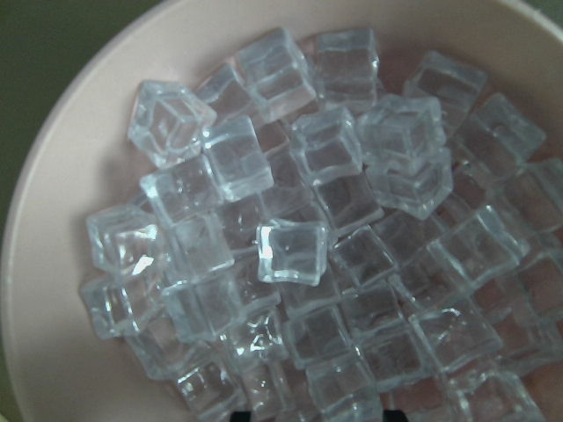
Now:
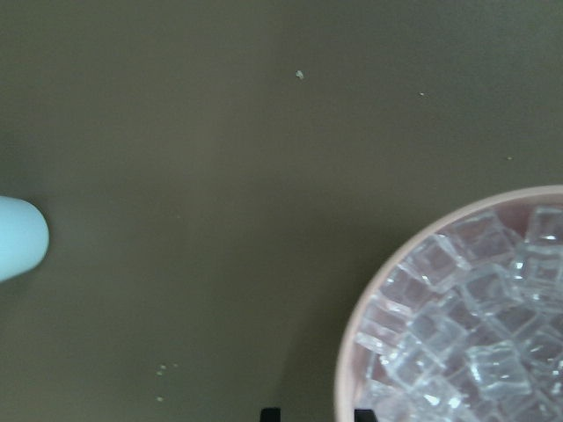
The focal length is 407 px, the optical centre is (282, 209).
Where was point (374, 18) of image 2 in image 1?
out of view
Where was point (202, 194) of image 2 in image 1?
out of view
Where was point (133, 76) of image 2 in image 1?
out of view
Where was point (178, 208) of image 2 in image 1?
out of view
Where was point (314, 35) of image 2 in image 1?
out of view
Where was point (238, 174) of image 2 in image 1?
out of view
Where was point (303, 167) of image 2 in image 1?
out of view
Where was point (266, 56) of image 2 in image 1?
out of view
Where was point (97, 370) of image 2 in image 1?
out of view
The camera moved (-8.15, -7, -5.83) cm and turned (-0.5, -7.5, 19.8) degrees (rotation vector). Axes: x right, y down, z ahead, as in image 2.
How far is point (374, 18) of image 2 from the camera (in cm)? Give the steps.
Same point in image 1: out of view, so can't triangulate
Estimated depth ≈ 27.7 cm
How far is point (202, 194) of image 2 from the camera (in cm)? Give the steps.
Same point in image 1: out of view, so can't triangulate
Estimated depth ≈ 30.1 cm
